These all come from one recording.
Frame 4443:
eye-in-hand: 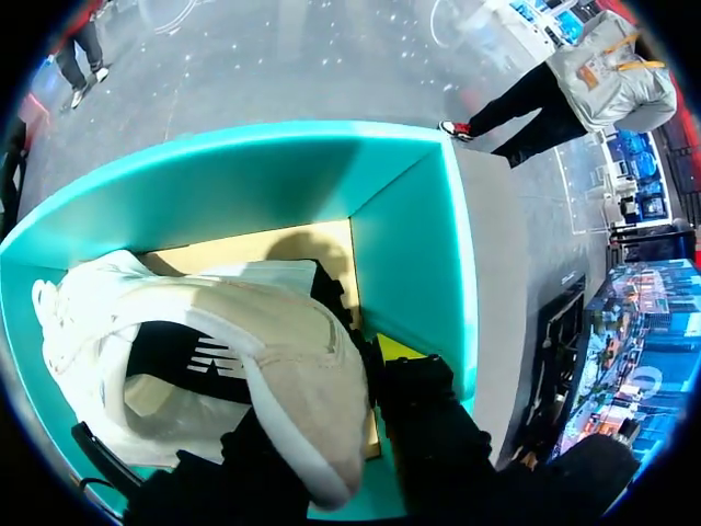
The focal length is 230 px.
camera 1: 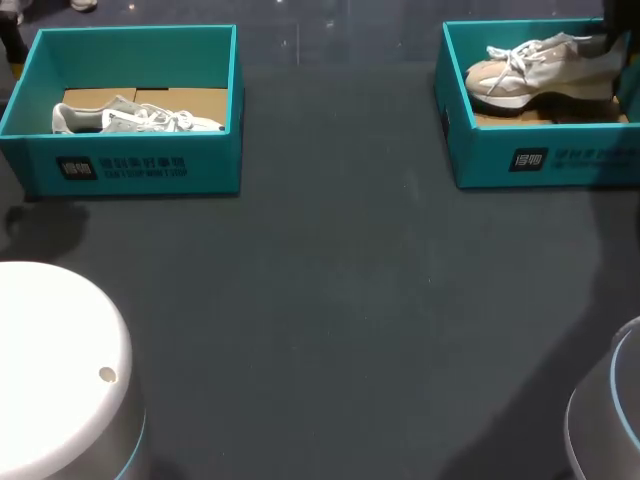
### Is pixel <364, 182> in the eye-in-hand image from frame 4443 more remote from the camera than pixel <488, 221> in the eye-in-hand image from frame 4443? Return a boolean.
False

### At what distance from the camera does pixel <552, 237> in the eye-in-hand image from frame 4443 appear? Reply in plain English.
The camera is 155.8 centimeters from pixel <552, 237> in the eye-in-hand image from frame 4443.

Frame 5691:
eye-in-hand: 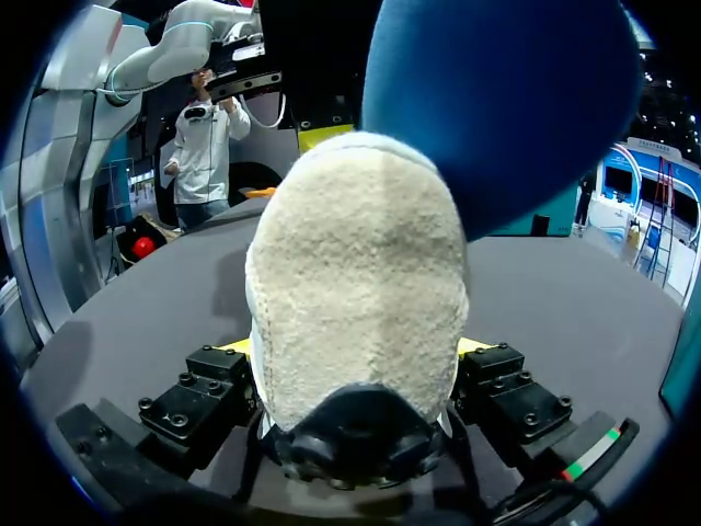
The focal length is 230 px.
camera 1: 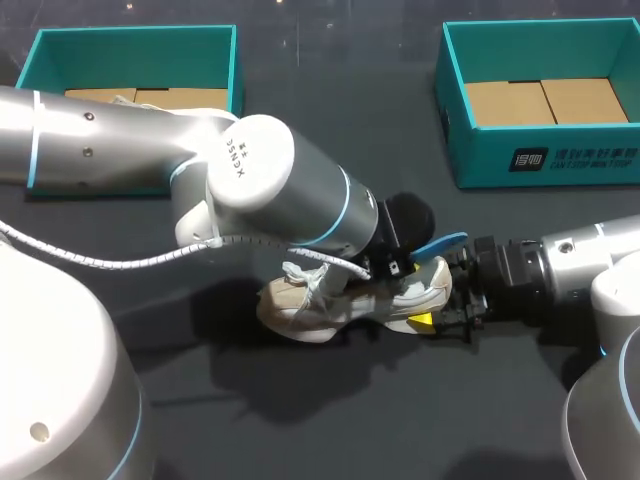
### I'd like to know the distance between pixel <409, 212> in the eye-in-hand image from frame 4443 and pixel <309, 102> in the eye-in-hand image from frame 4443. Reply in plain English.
121.8 centimeters or so.

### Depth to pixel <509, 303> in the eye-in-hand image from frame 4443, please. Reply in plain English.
The camera is 27.6 centimeters from pixel <509, 303> in the eye-in-hand image from frame 4443.

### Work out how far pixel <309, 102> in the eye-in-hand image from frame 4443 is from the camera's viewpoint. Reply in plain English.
It's about 101.7 centimeters away.

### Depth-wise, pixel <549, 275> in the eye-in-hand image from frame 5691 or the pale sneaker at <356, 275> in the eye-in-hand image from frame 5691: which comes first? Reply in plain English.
The pale sneaker at <356, 275> in the eye-in-hand image from frame 5691 is nearer.

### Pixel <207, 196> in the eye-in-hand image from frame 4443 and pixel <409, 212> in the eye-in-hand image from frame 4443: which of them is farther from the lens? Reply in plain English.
Pixel <409, 212> in the eye-in-hand image from frame 4443.

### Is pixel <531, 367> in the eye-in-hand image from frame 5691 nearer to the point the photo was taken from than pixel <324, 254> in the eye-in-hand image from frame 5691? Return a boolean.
False

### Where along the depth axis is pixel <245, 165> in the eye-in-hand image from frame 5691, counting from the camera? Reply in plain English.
Close to 237.8 centimeters.

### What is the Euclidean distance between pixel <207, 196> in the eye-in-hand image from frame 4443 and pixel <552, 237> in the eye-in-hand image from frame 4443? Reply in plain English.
Somewhere around 242.1 centimeters.

